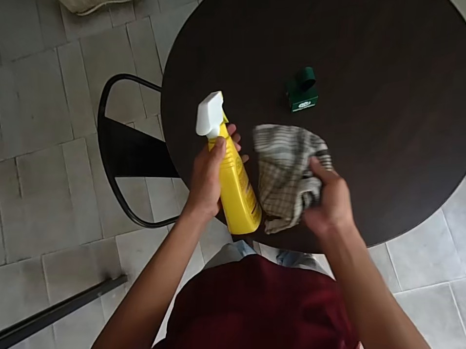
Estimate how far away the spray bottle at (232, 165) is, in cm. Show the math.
Opposite edges: (204, 99), (248, 233)
True span ≈ 22.3 cm
Span in pixels = sqrt((248 - 204)^2 + (233 - 99)^2) = 141 px
Focal length ≈ 280 px
Depth = focal length * true span / span in pixels = 280 * 22.3 / 141 = 44.3 cm
